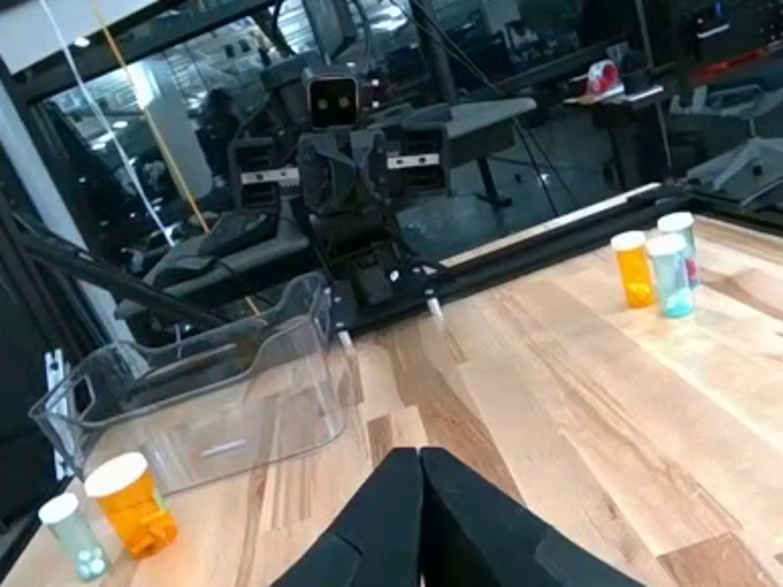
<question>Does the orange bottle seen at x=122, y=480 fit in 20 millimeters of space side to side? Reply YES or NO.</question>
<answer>NO.</answer>
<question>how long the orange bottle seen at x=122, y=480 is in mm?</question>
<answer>75</answer>
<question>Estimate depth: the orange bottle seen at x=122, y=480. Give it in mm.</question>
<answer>454</answer>
